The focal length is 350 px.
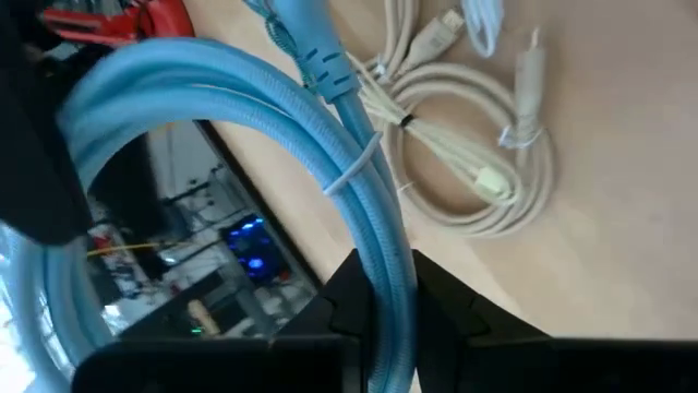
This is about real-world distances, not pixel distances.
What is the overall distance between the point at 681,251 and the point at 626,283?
1.47 inches

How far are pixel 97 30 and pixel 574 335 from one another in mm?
630

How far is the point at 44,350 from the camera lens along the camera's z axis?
104 mm

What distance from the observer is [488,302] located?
0.07m

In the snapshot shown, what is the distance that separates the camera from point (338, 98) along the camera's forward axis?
8.3cm

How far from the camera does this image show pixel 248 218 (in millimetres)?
2578

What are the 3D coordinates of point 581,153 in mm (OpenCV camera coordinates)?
(130, -26, 198)

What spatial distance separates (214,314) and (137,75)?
2.77 meters

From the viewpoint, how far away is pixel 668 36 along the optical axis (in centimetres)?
15.2

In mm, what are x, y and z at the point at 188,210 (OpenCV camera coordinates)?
(-1593, 98, 3425)

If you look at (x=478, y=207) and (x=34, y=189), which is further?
(x=478, y=207)

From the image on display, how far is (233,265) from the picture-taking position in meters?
2.53

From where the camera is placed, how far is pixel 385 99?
9.79 inches

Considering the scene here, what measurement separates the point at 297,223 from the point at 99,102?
1.432ft

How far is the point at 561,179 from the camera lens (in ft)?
0.70

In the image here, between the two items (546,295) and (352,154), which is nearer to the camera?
(352,154)

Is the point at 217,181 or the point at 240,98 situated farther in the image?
the point at 217,181

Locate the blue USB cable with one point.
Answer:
(326, 153)
